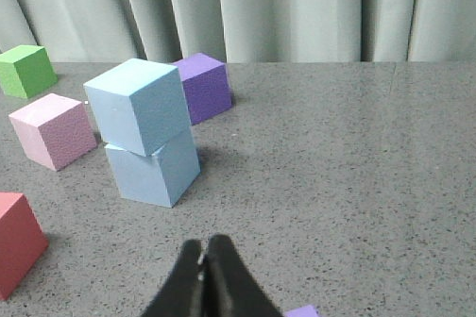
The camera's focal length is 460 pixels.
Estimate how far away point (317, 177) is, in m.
0.434
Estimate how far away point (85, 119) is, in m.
0.534
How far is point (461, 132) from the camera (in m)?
0.455
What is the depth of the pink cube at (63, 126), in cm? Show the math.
Actual span ~ 8.4 cm
Edges: (23, 147), (86, 115)
Span in the image = sqrt((86 - 23)**2 + (147 - 115)**2) = 71 px
Distance from the camera = focal length * actual span / span in the image = 460 * 8.4 / 71 = 54.4 cm
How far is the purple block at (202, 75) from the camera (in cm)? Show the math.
Actual span ~ 8.0 cm
Edges: (196, 54), (214, 115)
Span in the image = sqrt((214 - 196)**2 + (115 - 54)**2) = 64 px
Distance from the camera = focal length * actual span / span in the image = 460 * 8.0 / 64 = 57.5 cm
